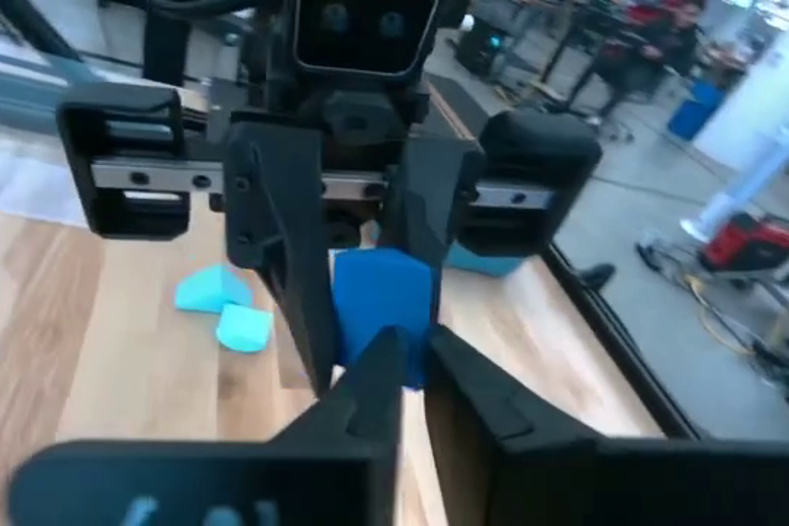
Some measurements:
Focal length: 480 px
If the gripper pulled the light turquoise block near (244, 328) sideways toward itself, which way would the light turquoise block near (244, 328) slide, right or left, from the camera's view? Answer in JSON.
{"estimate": "right"}
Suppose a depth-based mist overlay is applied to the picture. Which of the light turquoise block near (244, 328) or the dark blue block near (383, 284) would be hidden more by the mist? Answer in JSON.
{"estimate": "the light turquoise block"}
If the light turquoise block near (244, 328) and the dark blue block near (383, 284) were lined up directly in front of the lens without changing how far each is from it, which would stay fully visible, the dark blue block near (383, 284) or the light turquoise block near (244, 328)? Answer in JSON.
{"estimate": "the dark blue block"}
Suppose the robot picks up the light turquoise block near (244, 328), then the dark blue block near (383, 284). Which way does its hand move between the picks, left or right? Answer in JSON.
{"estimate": "right"}
